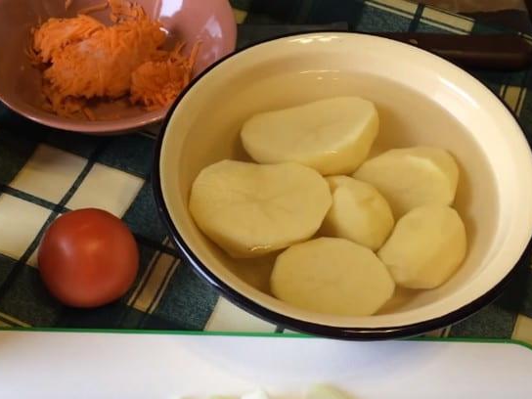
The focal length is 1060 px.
how far away is the peeled potato seen at 258,205 from the camera in this shot
0.669 meters
Quick check: how far is the peeled potato seen at 258,205 from the red tomato seen at 88,258?
0.111 meters
What's the distance between the point at 113,332 and the white enamel bowl seen at 403,123?
0.247 meters
The white enamel bowl seen at 403,123 is how far from the camera?
0.739 meters
